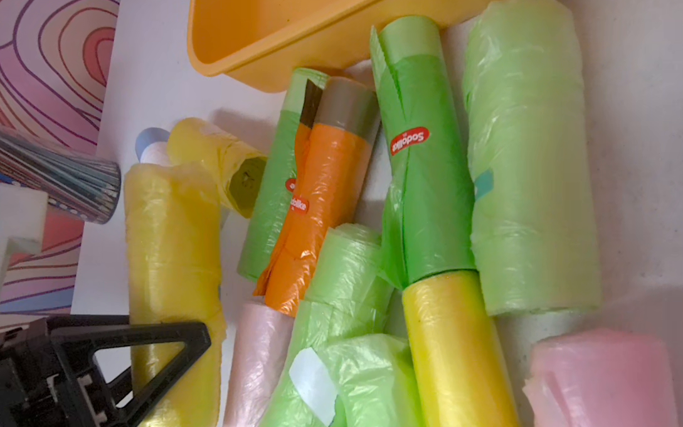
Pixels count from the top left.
| point (380, 302)/point (246, 68) farther from lens | point (246, 68) |
| point (633, 204) camera distance | 19.4 cm |
| depth reading for point (627, 81) | 20.9 cm |
| point (177, 46) depth value | 56.2 cm |
| measured distance point (177, 46) to point (246, 68) | 27.3 cm |
| estimated depth of point (623, 115) | 20.7 cm |
| lens-to-point (2, 14) distance | 66.4 cm |
